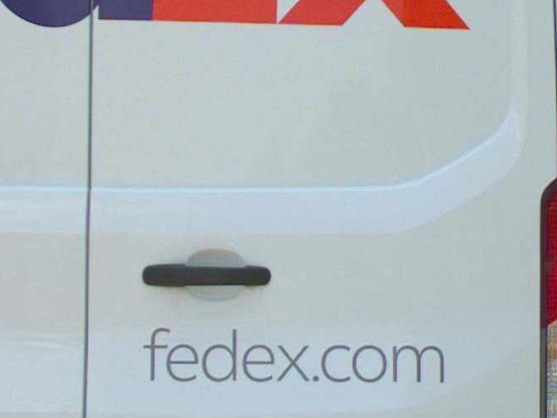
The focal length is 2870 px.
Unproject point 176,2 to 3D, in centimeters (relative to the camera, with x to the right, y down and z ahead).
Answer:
(-19, -38, 536)

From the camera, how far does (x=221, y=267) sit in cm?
531

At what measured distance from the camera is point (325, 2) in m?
5.35

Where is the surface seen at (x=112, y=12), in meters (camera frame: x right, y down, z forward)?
(-0.31, -0.36, 5.33)

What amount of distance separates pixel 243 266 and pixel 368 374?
0.31 metres

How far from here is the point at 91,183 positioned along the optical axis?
5.34 meters

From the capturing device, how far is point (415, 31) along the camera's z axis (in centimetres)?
532

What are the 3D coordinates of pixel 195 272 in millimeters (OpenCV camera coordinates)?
(-153, 117, 5292)

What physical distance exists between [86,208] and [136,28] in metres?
0.34

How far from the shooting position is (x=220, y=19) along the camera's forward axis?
5.33 metres

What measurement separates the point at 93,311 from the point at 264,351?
1.07 ft

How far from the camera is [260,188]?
209 inches

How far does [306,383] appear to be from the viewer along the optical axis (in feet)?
17.4

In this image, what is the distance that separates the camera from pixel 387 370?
526cm

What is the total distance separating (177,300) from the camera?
17.5ft

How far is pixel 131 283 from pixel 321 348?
1.21ft
